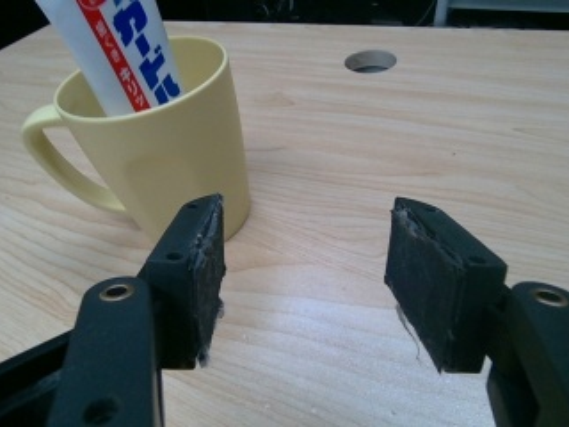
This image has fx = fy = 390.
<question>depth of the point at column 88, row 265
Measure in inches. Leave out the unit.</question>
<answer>9.5</answer>
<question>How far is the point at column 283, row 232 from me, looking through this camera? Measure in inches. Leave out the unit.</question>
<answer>9.4</answer>
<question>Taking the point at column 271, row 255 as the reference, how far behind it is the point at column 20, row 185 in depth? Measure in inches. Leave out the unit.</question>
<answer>3.4</answer>
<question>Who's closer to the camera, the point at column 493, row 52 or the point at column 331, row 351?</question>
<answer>point at column 331, row 351</answer>
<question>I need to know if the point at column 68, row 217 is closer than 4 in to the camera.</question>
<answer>No</answer>
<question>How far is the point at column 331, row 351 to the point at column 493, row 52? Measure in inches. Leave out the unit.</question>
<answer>12.9</answer>
